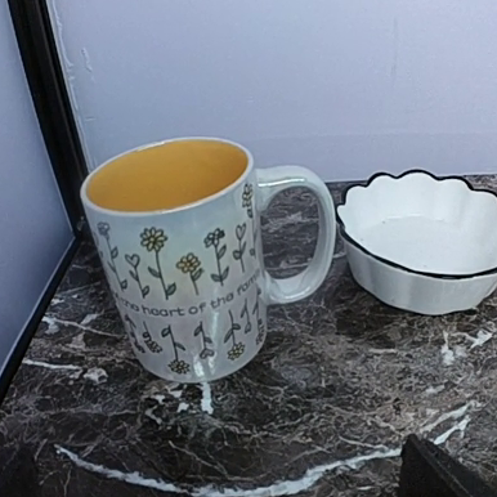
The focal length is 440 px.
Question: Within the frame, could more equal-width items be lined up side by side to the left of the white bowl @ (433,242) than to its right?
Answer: yes

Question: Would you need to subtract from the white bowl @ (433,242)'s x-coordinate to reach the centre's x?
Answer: yes

